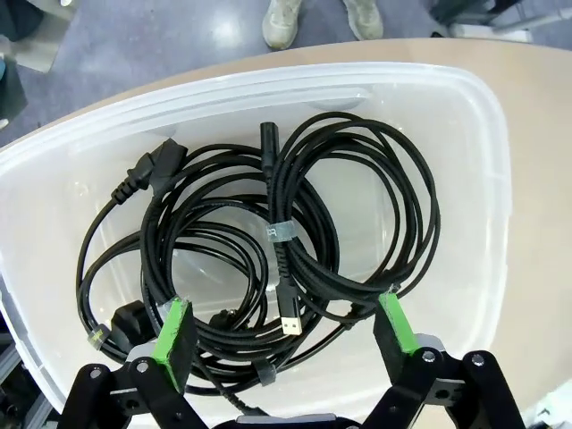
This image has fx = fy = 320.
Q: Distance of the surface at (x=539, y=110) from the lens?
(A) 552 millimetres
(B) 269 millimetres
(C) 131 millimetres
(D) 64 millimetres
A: B
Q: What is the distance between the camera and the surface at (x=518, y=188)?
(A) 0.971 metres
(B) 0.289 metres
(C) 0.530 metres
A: B
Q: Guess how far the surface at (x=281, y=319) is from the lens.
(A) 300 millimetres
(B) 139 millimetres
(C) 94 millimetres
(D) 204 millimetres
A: D
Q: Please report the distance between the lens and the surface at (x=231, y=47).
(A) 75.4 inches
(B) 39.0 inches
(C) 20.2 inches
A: B
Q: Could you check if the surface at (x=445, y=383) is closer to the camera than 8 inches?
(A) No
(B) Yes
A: B
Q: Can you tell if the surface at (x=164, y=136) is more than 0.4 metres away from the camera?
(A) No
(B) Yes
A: A
